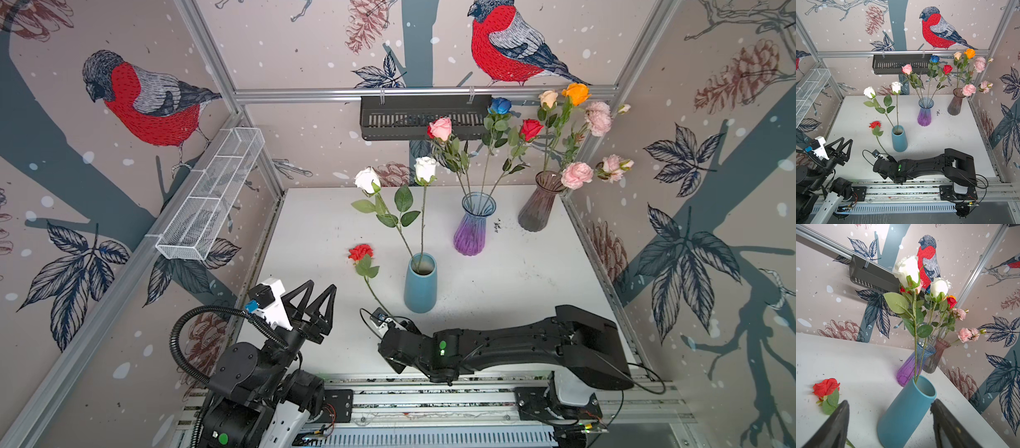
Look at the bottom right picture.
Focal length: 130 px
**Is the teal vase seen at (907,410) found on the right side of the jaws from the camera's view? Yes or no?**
yes

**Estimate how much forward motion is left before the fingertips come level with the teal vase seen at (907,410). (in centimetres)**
14.3 cm.

